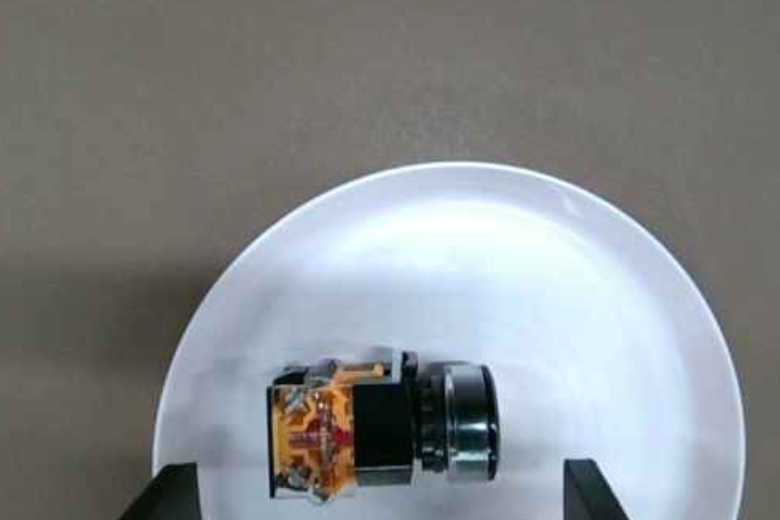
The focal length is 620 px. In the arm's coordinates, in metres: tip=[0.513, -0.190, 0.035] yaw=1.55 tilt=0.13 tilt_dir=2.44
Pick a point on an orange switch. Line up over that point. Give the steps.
Orange switch: at (382, 431)
Where the gripper would land: (379, 453)
Offset right in the picture ≈ 0.001 m
Offset up in the picture ≈ 0.006 m
Picture right, in the arm's axes = (cos(yaw), sin(yaw)) = (cos(1.55), sin(1.55)) = (0.021, 1.000)
Picture up, in the arm's axes = (-sin(yaw), cos(yaw)) = (-1.000, 0.021)
Move = offset right × picture right + offset up × picture up = 0.001 × (0.021, 1.000) + 0.006 × (-1.000, 0.021) = (-0.006, 0.001) m
Goal = tip + move = (0.513, -0.190) + (-0.006, 0.001) = (0.507, -0.189) m
Distance to move = √((-0.006)² + 0.001²) = 0.006 m
Lined up before the move (within 0.02 m)? 0.006 < 0.02, so yes
